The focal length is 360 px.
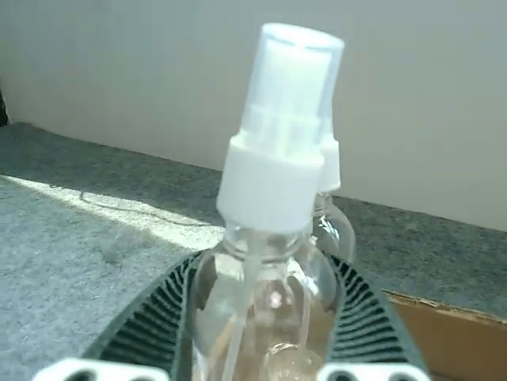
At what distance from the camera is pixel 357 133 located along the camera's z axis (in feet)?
1.076

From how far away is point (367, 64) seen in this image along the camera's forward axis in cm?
30.1

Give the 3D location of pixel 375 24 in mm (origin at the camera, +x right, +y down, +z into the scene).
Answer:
(90, -133, 287)

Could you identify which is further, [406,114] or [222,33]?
[222,33]

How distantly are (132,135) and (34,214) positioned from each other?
172mm

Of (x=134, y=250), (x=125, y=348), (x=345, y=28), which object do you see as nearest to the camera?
(x=125, y=348)

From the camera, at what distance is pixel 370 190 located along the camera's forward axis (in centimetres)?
34.3

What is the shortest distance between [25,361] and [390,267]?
231 mm

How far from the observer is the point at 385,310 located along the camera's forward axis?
0.302 feet

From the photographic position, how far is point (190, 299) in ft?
0.332

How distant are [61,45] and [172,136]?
194 mm

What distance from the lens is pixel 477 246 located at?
28.1 centimetres

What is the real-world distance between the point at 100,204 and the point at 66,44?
249mm

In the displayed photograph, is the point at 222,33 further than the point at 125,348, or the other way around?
the point at 222,33

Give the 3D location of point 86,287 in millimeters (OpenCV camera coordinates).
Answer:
(-117, 64, 238)

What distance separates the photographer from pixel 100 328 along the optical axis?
208 mm

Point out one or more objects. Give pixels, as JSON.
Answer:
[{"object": "upright clear bottle", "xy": [265, 293]}]

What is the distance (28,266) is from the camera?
0.258 metres
